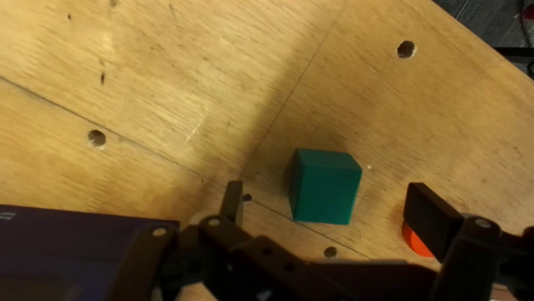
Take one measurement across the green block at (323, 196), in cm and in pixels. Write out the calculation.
Physical size ≈ 3.9 cm
Edge pixels: (321, 222), (328, 150)
Apparent size = sqrt((328 - 321)^2 + (222 - 150)^2) = 72 px
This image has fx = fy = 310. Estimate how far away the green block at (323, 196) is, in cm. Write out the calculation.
Depth = focal length * physical size / apparent size = 310 * 3.9 / 72 = 16.8 cm
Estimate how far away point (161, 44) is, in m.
0.153
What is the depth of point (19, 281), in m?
0.129
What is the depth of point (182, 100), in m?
0.163
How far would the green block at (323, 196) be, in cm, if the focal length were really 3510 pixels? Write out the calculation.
Depth = focal length * physical size / apparent size = 3510 * 3.9 / 72 = 190.1 cm
